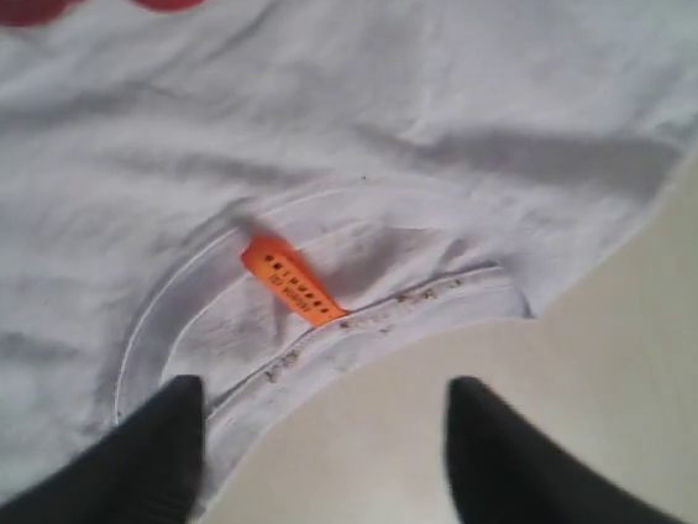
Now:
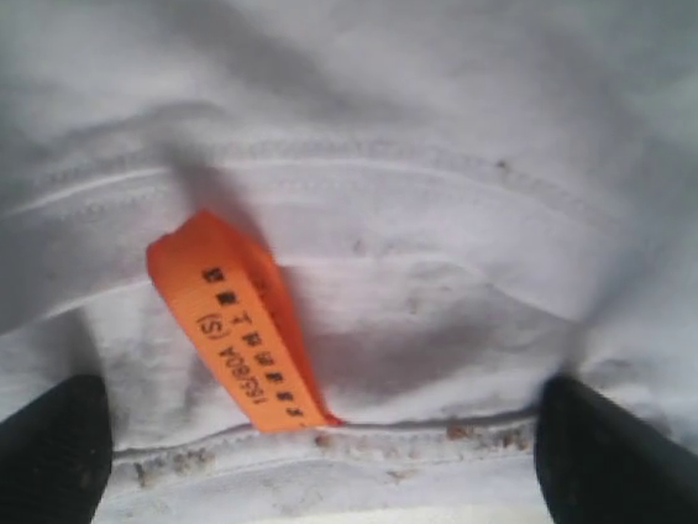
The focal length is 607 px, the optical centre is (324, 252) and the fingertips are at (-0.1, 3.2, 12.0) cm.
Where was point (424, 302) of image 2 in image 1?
[363, 244]
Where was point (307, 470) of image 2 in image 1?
[344, 343]
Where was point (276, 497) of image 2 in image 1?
[334, 363]
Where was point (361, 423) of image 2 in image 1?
[357, 308]
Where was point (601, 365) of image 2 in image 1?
[452, 244]
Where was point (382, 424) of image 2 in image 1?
[367, 306]
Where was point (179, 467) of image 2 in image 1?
[286, 364]
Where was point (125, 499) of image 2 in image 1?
[266, 393]
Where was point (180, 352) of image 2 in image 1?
[269, 305]
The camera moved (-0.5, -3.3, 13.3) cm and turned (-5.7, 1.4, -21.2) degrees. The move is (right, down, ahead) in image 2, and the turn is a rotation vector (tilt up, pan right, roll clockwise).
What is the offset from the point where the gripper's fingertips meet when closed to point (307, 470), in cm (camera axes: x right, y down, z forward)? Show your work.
In image 1: (344, 343)
Lens distortion: small
Corrected for the turn = (344, 343) rotated by (5.7, -1.4, 21.2) degrees = (306, 282)
Disparity in y = 282 - 470 = -188 px
Pixels from centre = 282 - 252 = 30 px
Depth = (focal length · move down - pixels from centre · move ahead) / disparity = (607 · (-3.3) - 30 · 13.3) / (-188) = (-2003.1 - 399) / (-188) = -2402.1 / (-188) = 12.8 cm
Right of the camera = (x - centre x) · depth / focal length = (307 - 324) · 12.8 / 607 = -0.4 cm
Down from the camera = (y - centre y) · depth / focal length = (470 - 252) · 12.8 / 607 = 4.6 cm
Offset = (right, down, depth) - fingertips = (-0.4, 4.6, 12.8) - (-0.1, 3.2, 12.0) = (-0.3, 1.4, 0.8) cm
If I closed now, would that point be between the fingertips? maybe
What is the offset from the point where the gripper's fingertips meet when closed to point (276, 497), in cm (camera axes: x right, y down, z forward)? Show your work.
In image 1: (334, 363)
Lens distortion: small
Corrected for the turn = (334, 363) rotated by (5.7, -1.4, 21.2) degrees = (290, 296)
Disparity in y = 296 - 497 = -201 px
Pixels from centre = 296 - 252 = 44 px
Depth = (focal length · move down - pixels from centre · move ahead) / disparity = (607 · (-3.3) - 44 · 13.3) / (-201) = (-2003.1 - 585.2) / (-201) = -2588.3 / (-201) = 12.9 cm
Right of the camera = (x - centre x) · depth / focal length = (276 - 324) · 12.9 / 607 = -1.0 cm
Down from the camera = (y - centre y) · depth / focal length = (497 - 252) · 12.9 / 607 = 5.2 cm
Offset = (right, down, depth) - fingertips = (-1.0, 5.2, 12.9) - (-0.1, 3.2, 12.0) = (-0.9, 2.0, 0.9) cm
If I closed now, would that point be between the fingertips? no
